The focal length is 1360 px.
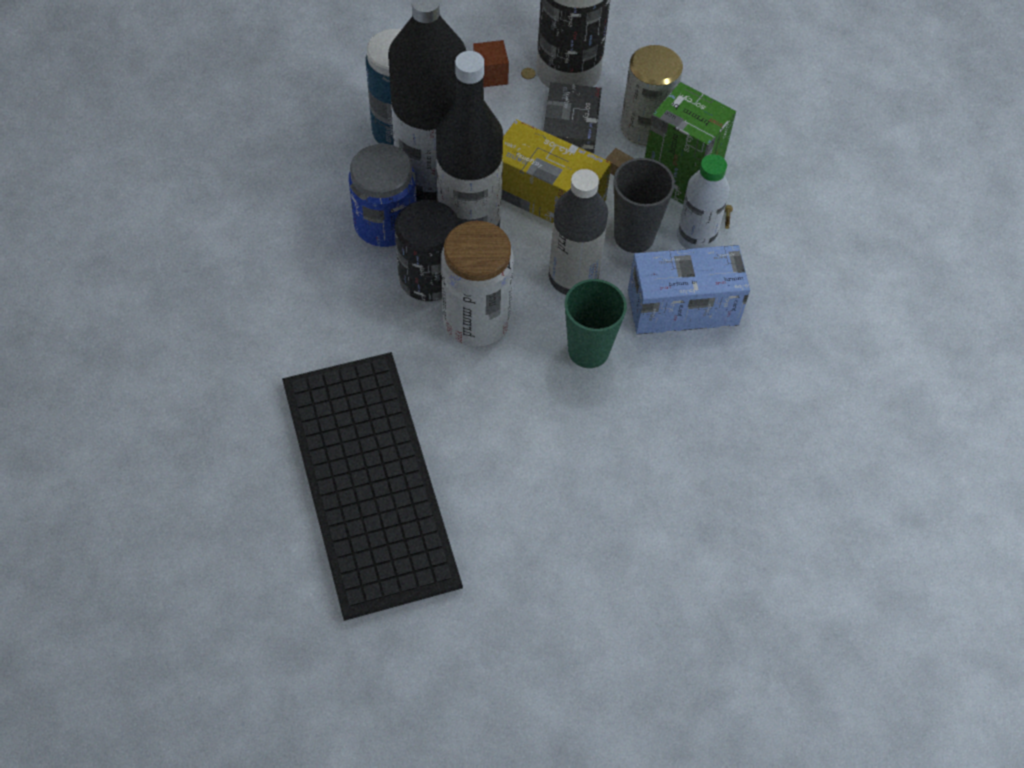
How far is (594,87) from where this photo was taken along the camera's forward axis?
1.78 metres

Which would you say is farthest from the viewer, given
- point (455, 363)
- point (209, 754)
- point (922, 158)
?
point (922, 158)

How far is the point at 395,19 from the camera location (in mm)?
1867

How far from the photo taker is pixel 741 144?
1.77 metres

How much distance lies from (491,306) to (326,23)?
1.861 feet

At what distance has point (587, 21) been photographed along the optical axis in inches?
66.85

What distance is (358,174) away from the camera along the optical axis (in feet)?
5.22

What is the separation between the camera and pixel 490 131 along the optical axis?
4.933ft

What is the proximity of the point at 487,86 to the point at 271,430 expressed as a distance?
0.57 m

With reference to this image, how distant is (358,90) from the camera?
1.80 meters

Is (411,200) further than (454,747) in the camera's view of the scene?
Yes

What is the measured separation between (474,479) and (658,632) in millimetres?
264

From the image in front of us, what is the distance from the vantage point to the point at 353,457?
1.51 meters

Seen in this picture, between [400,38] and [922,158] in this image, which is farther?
[922,158]

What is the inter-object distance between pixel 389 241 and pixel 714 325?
406 millimetres

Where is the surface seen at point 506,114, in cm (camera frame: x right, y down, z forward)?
(-0.7, -35.3, 178.8)

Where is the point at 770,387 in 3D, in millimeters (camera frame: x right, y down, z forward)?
(302, 4, 1593)
